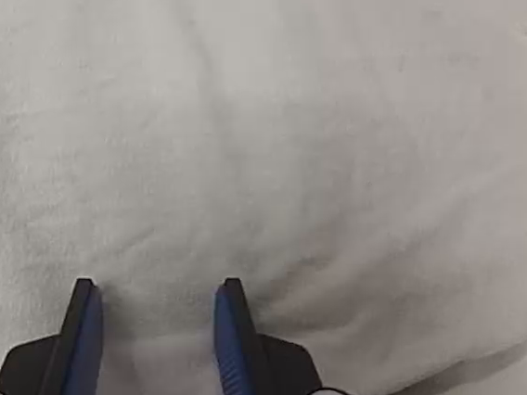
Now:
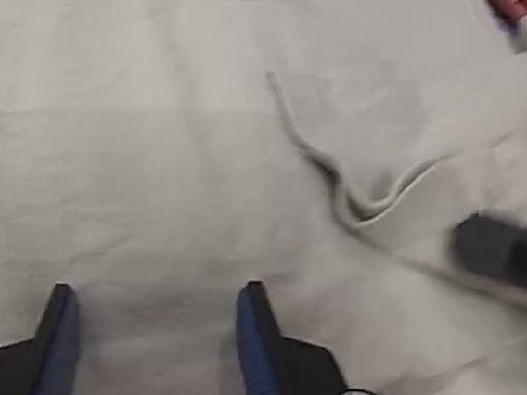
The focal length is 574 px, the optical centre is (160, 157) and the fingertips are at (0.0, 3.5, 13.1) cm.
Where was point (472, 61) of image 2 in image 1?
[522, 6]
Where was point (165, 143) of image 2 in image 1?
[185, 128]
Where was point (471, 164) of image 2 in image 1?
out of view
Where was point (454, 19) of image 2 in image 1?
out of view
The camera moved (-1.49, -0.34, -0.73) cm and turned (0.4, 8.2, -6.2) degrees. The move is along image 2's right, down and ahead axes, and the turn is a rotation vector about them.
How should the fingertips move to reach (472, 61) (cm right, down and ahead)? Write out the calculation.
Same point in image 1: (522, 6)
Lens distortion: too large to triangulate
Depth by eye ≈ 24.8 cm
Right of the camera ≈ 15.3 cm
Down from the camera ≈ -4.7 cm
From the fingertips = (right, down, depth) - fingertips = (15.3, -4.7, 24.8) - (0.0, 3.5, 13.1) = (15.3, -8.2, 11.7) cm
Between the fingers? no
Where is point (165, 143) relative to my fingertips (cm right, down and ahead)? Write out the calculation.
Same point in image 1: (185, 128)
Lens distortion: small
Corrected for the turn = (185, 128) rotated by (-0.4, -8.2, 6.2) degrees = (106, 130)
Shift in x = 106 - 165 = -59 px
Pixels from centre = 106 - 160 = -54 px
Depth = (focal length · move right - pixels from centre · move ahead) / shift = (574 · (-1.49) - (-54) · (-0.73)) / (-59) = (-855.26 - 39.42) / (-59) = -894.68 / (-59) = 15.2 cm
Right of the camera = (x - centre x) · depth / focal length = (165 - 160) · 15.2 / 574 = 0.1 cm
Down from the camera = (y - centre y) · depth / focal length = (143 - 157) · 15.2 / 574 = -0.4 cm
From the fingertips = (right, down, depth) - fingertips = (0.1, -0.4, 15.2) - (0.0, 3.5, 13.1) = (0.1, -3.9, 2.1) cm
Between the fingers? no
